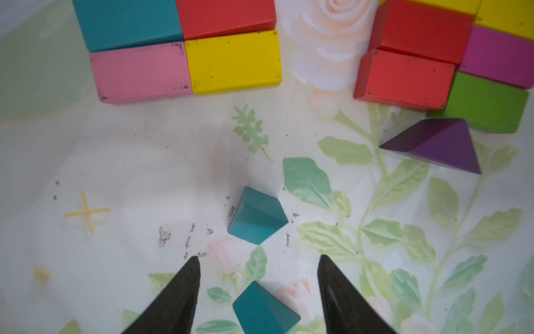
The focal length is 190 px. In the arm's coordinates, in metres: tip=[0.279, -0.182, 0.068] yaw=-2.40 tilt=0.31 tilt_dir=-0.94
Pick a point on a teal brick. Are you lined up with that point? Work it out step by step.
Teal brick: at (260, 217)
Going straight down, the gripper lands at: (259, 228)
Offset right in the image ≈ 0.001 m
Offset up in the image ≈ 0.010 m
Image right, in the arm's axes = (cos(yaw), sin(yaw)) = (cos(-2.40), sin(-2.40)) = (-0.737, -0.675)
Image up, in the arm's axes = (-sin(yaw), cos(yaw)) = (0.675, -0.737)
Move = offset right * image right + offset up * image up = 0.001 * (-0.737, -0.675) + 0.010 * (0.675, -0.737) = (0.006, -0.008) m
New position = tip + move = (0.279, -0.182) + (0.006, -0.008) = (0.285, -0.190) m
Distance to move = sqrt(0.006^2 + (-0.008)^2) = 0.010 m
Lined up (within 0.02 m)? 0.010 < 0.02, so yes
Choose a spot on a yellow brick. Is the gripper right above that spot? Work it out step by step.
Yellow brick: at (232, 63)
Going straight down, the gripper lands at: (259, 228)
Offset right in the image ≈ -0.017 m
Offset up in the image ≈ 0.105 m
Image right, in the arm's axes = (cos(yaw), sin(yaw)) = (cos(-2.40), sin(-2.40)) = (-0.737, -0.675)
Image up, in the arm's axes = (-sin(yaw), cos(yaw)) = (0.675, -0.737)
Move = offset right * image right + offset up * image up = -0.017 * (-0.737, -0.675) + 0.105 * (0.675, -0.737) = (0.083, -0.066) m
New position = tip + move = (0.279, -0.182) + (0.083, -0.066) = (0.362, -0.248) m
Distance to move = sqrt(0.083^2 + (-0.066)^2) = 0.106 m
Lined up (within 0.02 m)? 0.106 >= 0.02, so no
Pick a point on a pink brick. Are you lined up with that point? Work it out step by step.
Pink brick: at (141, 73)
Going straight down, the gripper lands at: (259, 228)
Offset right in the image ≈ -0.074 m
Offset up in the image ≈ 0.098 m
Image right, in the arm's axes = (cos(yaw), sin(yaw)) = (cos(-2.40), sin(-2.40)) = (-0.737, -0.675)
Image up, in the arm's axes = (-sin(yaw), cos(yaw)) = (0.675, -0.737)
Move = offset right * image right + offset up * image up = -0.074 * (-0.737, -0.675) + 0.098 * (0.675, -0.737) = (0.121, -0.022) m
New position = tip + move = (0.279, -0.182) + (0.121, -0.022) = (0.400, -0.204) m
Distance to move = sqrt(0.121^2 + (-0.022)^2) = 0.123 m
Lined up (within 0.02 m)? 0.123 >= 0.02, so no
